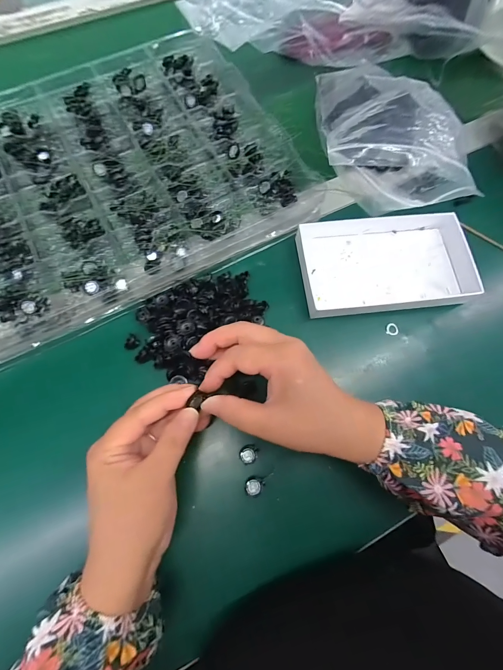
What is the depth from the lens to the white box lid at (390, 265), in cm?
33.5
